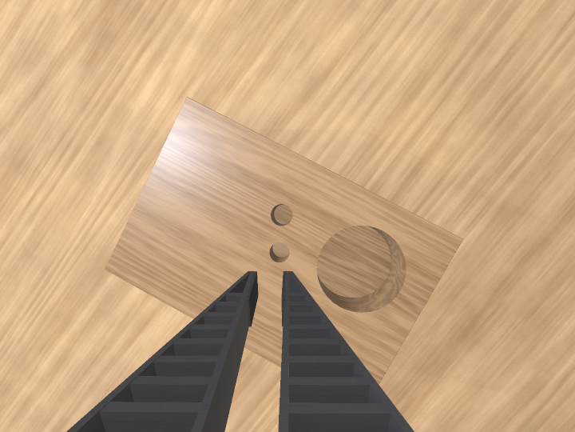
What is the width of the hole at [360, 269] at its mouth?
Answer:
5.0 centimetres.
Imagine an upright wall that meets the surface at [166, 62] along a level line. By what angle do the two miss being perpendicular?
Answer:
0 degrees.
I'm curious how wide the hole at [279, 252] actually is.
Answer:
1.2 centimetres.
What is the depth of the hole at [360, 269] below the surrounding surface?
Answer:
2.1 centimetres.
